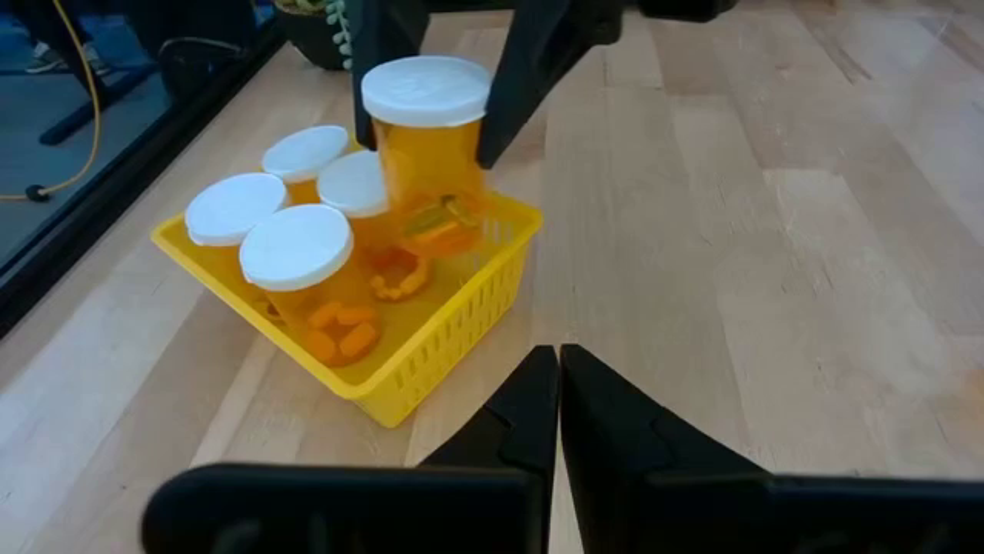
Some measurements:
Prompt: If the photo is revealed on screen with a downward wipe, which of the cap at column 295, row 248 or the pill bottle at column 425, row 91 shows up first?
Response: the pill bottle

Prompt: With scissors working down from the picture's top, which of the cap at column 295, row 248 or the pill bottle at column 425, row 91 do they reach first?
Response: the pill bottle

